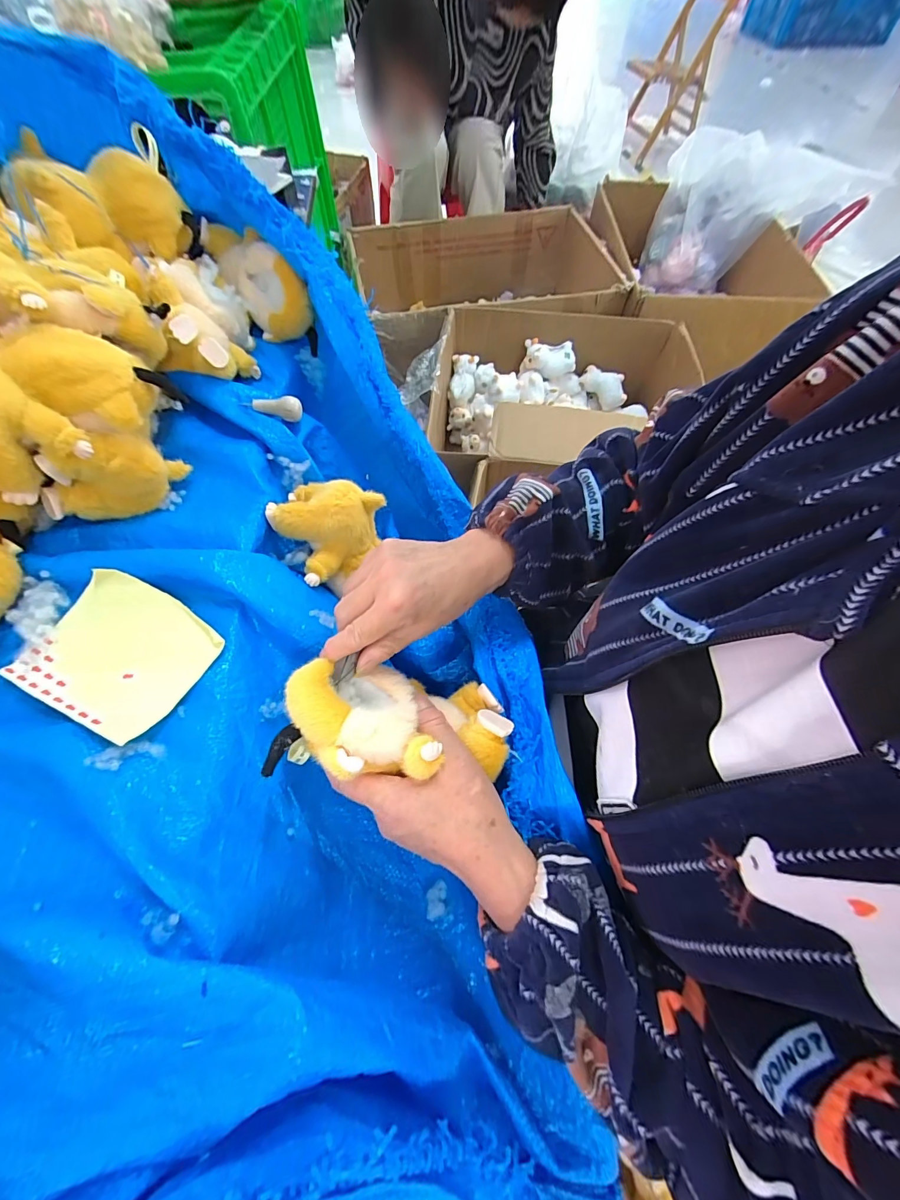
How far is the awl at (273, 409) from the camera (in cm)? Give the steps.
Edges: (252, 400), (302, 416)
True size ≈ 5.3 cm
Size in the image = √((302 - 252)² + (416 - 400)²) = 52 px
Focal length ≈ 420 px
Depth = focal length · true size / size in the image = 420 · 5.3 / 52 = 42.8 cm
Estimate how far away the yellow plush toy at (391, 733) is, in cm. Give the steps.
Edges: (289, 717), (513, 727)
True size ≈ 15.5 cm
Size in the image = √((513 - 289)² + (727 - 717)²) = 224 px
Depth = focal length · true size / size in the image = 420 · 15.5 / 224 = 29.1 cm
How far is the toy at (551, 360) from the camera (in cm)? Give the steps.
Edges: (520, 365), (575, 365)
True size ≈ 14.2 cm
Size in the image = 575 - 520 = 55 px
Depth = focal length · true size / size in the image = 420 · 14.2 / 55 = 108.4 cm
